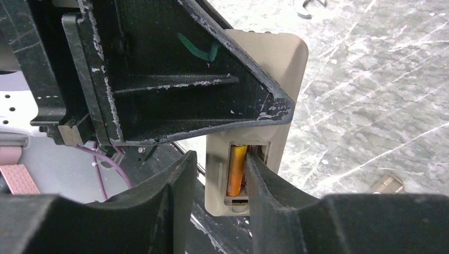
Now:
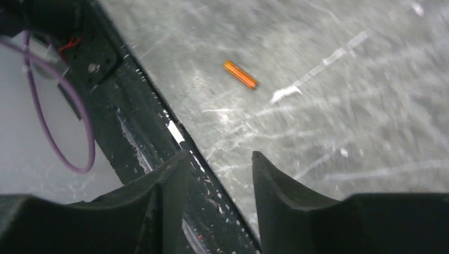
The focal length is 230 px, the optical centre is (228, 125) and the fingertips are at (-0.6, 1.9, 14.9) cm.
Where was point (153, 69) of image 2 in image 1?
[182, 141]
